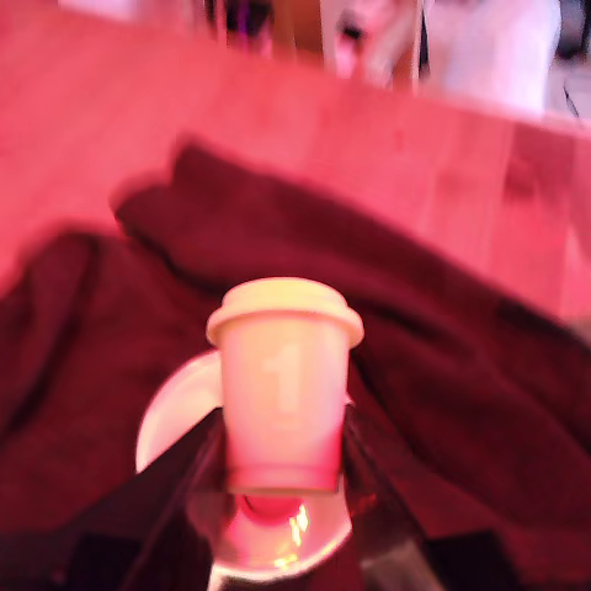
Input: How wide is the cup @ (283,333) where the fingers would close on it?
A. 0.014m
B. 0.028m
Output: B.
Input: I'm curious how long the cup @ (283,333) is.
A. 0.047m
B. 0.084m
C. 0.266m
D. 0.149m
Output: A.
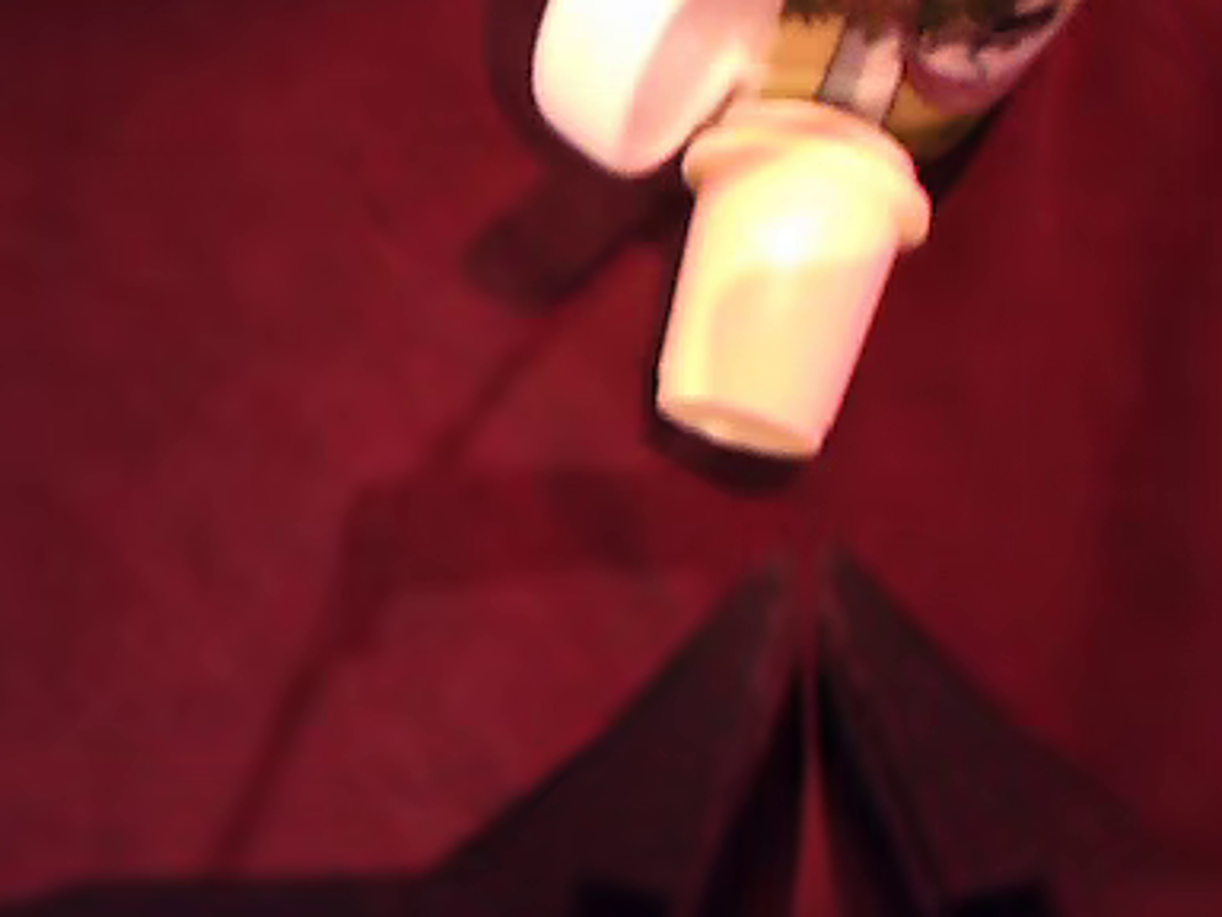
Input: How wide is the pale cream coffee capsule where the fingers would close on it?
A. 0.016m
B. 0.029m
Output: B.
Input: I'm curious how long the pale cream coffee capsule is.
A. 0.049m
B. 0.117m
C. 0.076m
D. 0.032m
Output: A.
